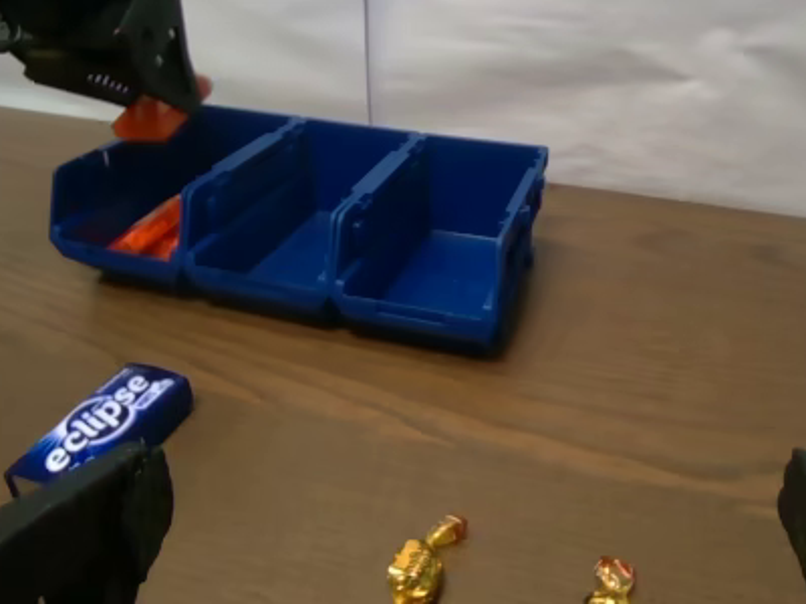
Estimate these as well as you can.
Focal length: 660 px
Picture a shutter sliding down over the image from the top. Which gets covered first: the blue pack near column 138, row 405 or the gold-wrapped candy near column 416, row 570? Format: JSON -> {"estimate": "the blue pack"}
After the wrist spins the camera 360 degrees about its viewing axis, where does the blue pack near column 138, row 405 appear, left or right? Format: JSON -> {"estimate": "left"}
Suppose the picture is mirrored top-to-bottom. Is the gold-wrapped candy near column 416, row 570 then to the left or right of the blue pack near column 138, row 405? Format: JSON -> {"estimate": "right"}
